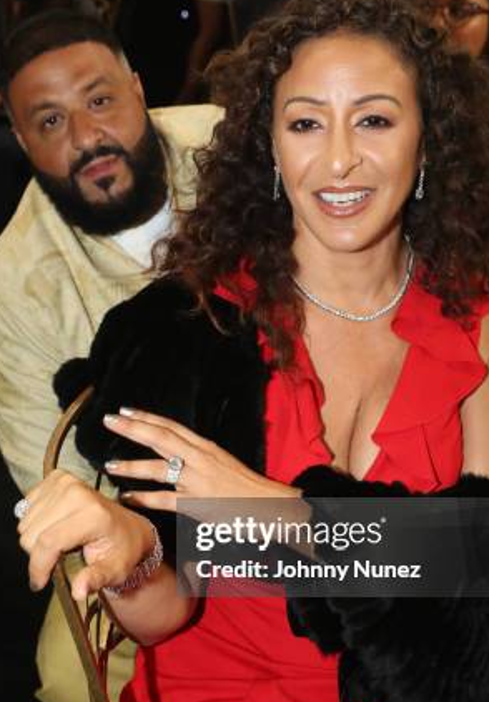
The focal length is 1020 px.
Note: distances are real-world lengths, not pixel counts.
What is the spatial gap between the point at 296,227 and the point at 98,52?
1.76 feet

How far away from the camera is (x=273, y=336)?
1.48 meters

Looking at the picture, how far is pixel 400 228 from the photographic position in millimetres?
1592

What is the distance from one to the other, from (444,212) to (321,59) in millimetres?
324

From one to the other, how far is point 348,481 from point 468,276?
424mm

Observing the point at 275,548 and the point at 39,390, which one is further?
the point at 39,390

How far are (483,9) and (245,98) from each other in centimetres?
152

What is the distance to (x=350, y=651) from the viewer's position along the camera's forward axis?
1331 mm

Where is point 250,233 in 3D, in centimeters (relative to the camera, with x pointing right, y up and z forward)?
(1, 18, 156)

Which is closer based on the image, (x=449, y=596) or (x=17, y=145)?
(x=449, y=596)

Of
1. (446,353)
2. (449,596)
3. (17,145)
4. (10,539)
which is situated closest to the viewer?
(449,596)

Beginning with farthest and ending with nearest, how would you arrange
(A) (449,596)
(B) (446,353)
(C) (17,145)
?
(C) (17,145) → (B) (446,353) → (A) (449,596)

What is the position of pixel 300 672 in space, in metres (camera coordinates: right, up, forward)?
(0.08, -0.45, 1.42)

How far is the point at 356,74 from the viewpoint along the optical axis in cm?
140

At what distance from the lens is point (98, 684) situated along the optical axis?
108cm

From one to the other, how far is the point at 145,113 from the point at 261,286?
53 centimetres

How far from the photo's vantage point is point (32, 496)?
1.02m

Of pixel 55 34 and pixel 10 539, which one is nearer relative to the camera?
pixel 55 34

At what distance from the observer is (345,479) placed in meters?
1.37

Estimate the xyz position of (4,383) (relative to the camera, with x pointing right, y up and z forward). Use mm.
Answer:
(-412, -56, 1752)

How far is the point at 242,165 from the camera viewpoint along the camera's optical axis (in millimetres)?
1566

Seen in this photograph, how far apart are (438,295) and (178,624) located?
2.10ft

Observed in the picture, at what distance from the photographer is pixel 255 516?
1316mm
